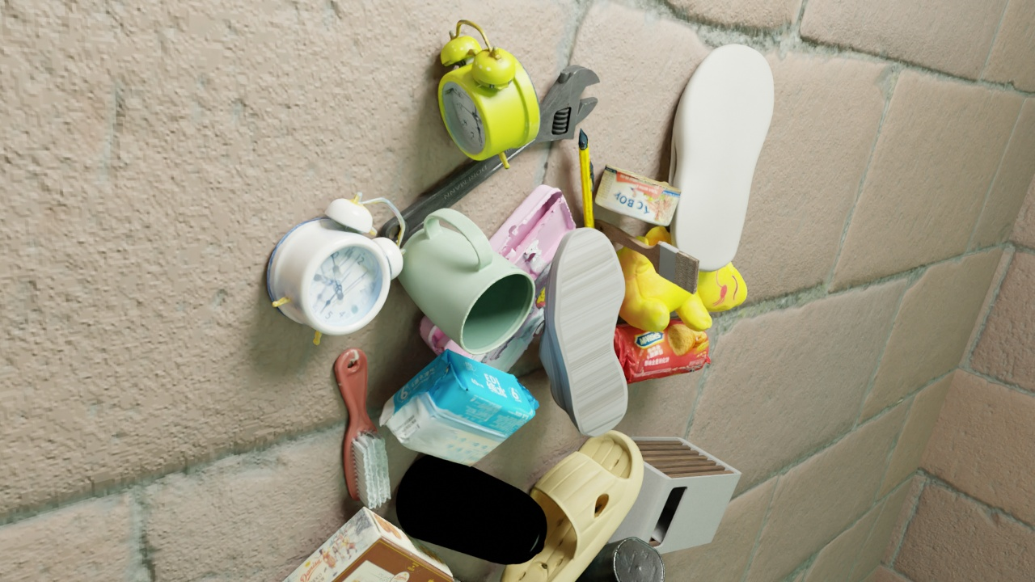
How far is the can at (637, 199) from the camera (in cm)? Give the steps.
Opposite edges: (598, 184), (676, 209)
Actual size across the view ≈ 8.7 cm
Size in pixels = √((676 − 598)² + (209 − 184)²) = 82 px
Focal length ≈ 740 px
Distance = focal length × actual size ÷ size in pixels = 740 × 8.7 ÷ 82 = 78.5 cm
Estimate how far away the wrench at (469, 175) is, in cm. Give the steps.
Opposite edges: (404, 238), (596, 74)
Actual size across the view ≈ 23.3 cm
Size in pixels = √((596 − 404)² + (238 − 74)²) = 253 px
Distance = focal length × actual size ÷ size in pixels = 740 × 23.3 ÷ 253 = 68.2 cm
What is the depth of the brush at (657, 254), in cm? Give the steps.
Opposite edges: (595, 220), (697, 278)
Actual size across the view ≈ 12.4 cm
Size in pixels = √((697 − 595)² + (278 − 220)²) = 117 px
Distance = focal length × actual size ÷ size in pixels = 740 × 12.4 ÷ 117 = 78.4 cm
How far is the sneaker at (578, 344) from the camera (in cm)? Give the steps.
Opposite edges: (579, 228), (586, 436)
Actual size across the view ≈ 22.1 cm
Size in pixels = √((586 − 579)² + (436 − 228)²) = 208 px
Distance = focal length × actual size ÷ size in pixels = 740 × 22.1 ÷ 208 = 78.6 cm
